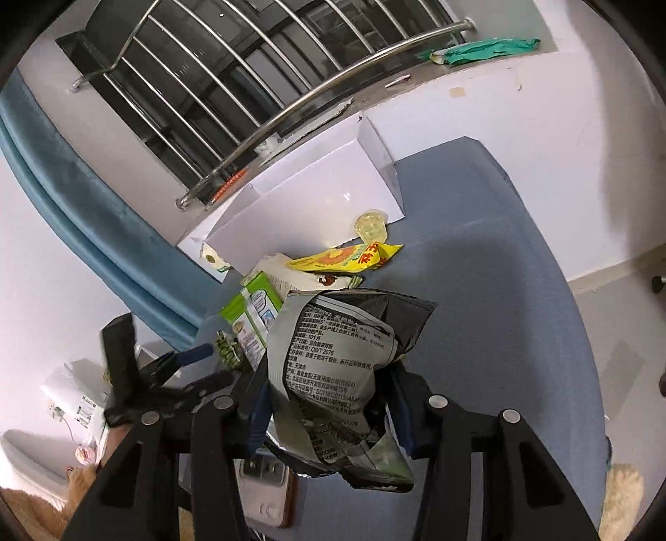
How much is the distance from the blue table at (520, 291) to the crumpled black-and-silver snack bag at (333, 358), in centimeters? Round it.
It comes to 17 cm.
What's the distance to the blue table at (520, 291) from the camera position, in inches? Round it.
6 in.
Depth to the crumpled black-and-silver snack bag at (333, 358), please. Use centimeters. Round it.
9 cm or so.
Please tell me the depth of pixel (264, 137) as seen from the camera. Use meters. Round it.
I'd estimate 0.90 m.
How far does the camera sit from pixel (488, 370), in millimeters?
It's about 147 mm away.
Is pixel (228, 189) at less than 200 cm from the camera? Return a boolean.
True
